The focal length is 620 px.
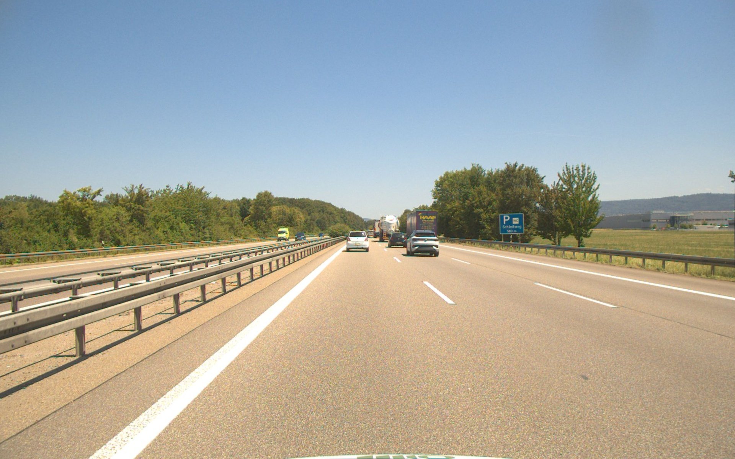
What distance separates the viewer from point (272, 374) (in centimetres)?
663

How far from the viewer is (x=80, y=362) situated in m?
7.36

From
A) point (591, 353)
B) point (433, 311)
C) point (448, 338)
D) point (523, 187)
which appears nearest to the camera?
point (591, 353)

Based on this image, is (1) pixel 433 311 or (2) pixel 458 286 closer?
(1) pixel 433 311

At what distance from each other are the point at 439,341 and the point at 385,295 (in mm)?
6170

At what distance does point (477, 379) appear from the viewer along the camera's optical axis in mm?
6499

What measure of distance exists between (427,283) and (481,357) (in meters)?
10.7

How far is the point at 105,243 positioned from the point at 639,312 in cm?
5004

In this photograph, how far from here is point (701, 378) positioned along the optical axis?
6.71 metres

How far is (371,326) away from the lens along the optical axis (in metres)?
9.94

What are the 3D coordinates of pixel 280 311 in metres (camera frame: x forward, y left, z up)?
(11.82, 1.77, -1.56)

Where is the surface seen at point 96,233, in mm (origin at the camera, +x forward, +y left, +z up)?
(58425, 26163, -660)

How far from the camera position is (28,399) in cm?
565

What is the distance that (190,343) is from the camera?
840 centimetres

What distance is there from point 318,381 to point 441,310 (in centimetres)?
619

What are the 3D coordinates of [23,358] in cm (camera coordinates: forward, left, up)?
(759, 430, -156)

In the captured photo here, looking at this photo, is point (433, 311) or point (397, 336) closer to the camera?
point (397, 336)

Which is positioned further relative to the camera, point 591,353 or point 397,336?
point 397,336

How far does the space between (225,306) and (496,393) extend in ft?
25.9

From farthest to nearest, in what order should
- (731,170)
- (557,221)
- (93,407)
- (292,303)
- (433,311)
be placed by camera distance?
(557,221)
(731,170)
(292,303)
(433,311)
(93,407)

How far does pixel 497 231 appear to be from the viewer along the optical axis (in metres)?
74.9

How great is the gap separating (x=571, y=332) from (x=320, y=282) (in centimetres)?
1015

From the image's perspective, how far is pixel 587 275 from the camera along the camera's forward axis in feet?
75.3
